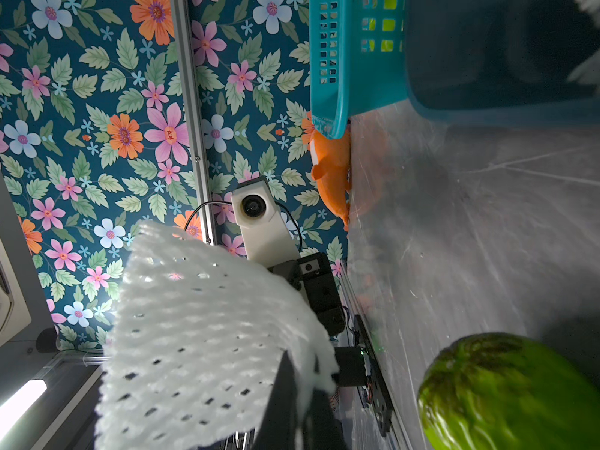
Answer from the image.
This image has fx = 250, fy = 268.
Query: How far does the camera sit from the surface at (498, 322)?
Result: The estimated depth of the surface at (498, 322) from the camera is 18.3 cm.
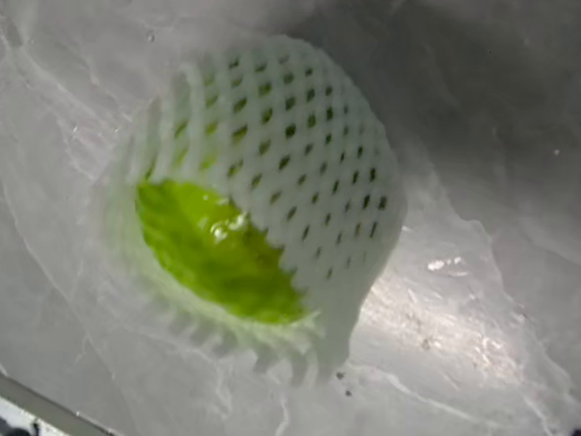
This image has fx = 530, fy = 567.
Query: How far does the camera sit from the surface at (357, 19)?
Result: The estimated depth of the surface at (357, 19) from the camera is 18.2 cm.
